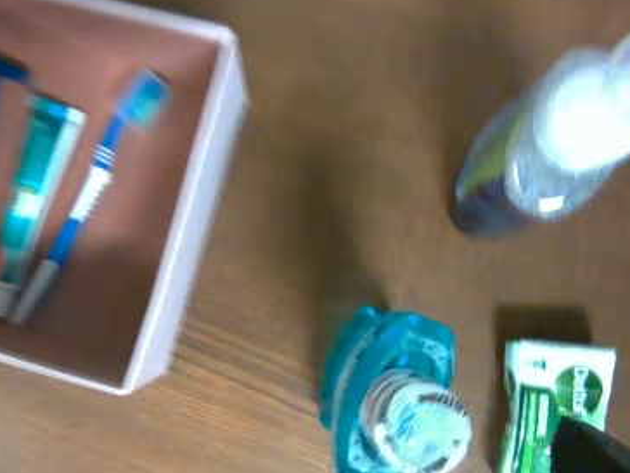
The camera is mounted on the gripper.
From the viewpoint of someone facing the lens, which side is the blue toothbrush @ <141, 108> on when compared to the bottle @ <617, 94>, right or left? right
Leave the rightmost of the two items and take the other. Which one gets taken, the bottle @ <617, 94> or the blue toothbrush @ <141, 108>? the blue toothbrush
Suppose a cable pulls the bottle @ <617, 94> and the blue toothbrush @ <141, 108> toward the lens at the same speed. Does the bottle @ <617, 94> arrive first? yes
